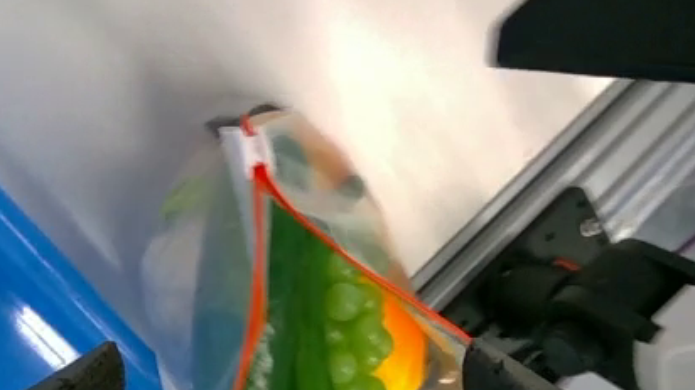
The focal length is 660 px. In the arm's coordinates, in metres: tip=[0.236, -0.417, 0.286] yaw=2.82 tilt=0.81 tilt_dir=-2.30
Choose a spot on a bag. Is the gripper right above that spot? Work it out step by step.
Bag: pixel (311, 375)
Going straight down, the gripper lands at: (120, 241)
Offset right in the image ≈ 0.065 m
Offset up in the image ≈ -0.053 m
Image right, in the arm's axes = (cos(yaw), sin(yaw)) = (cos(2.82), sin(2.82)) = (-0.949, 0.316)
Image up, in the arm's axes = (-sin(yaw), cos(yaw)) = (-0.316, -0.949)
Move = offset right × image right + offset up × image up = 0.065 × (-0.949, 0.316) + (-0.053) × (-0.316, -0.949) = (-0.045, 0.071) m
Target = tip + move = (0.236, -0.417) + (-0.045, 0.071) = (0.191, -0.346) m
Length of the move = √((-0.045)² + 0.071²) = 0.084 m
Lined up (within 0.02 m)? 0.084 ≥ 0.02, so no
